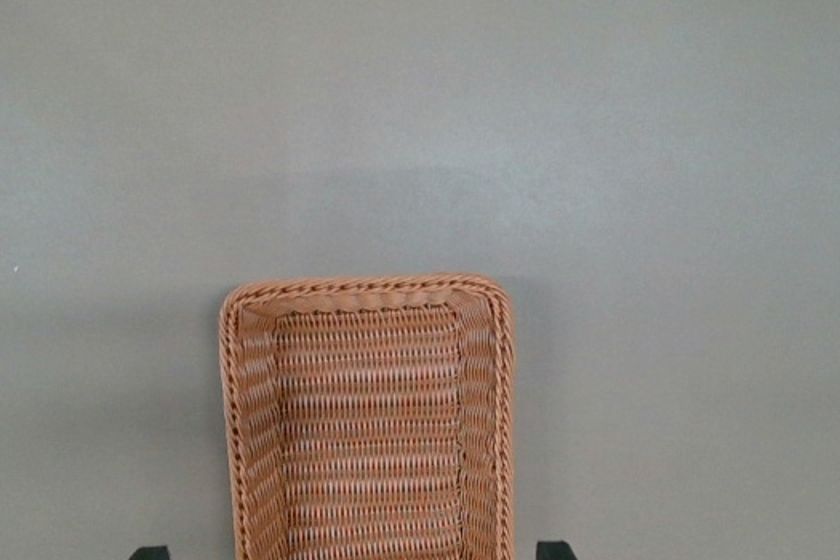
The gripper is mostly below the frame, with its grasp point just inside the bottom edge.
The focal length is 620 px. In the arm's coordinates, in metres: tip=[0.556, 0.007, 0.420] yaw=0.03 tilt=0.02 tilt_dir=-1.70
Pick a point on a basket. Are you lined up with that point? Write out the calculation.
Basket: at (368, 386)
Going straight down, the gripper lands at: (380, 334)
Gap right in the image ≈ -0.011 m
Gap up in the image ≈ -0.050 m
Image right, in the arm's axes = (cos(yaw), sin(yaw)) = (cos(0.03), sin(0.03)) = (1.000, 0.030)
Image up, in the arm's axes = (-sin(yaw), cos(yaw)) = (-0.030, 1.000)
Move = gap right * image right + gap up * image up = -0.011 * (1.000, 0.030) + (-0.050) * (-0.030, 1.000) = (-0.009, -0.050) m
Target = tip + move = (0.556, 0.007) + (-0.009, -0.050) = (0.547, -0.043) m
Distance to move = sqrt((-0.009)^2 + (-0.050)^2) = 0.051 m
Lined up (within 0.02 m)? 0.051 >= 0.02, so no
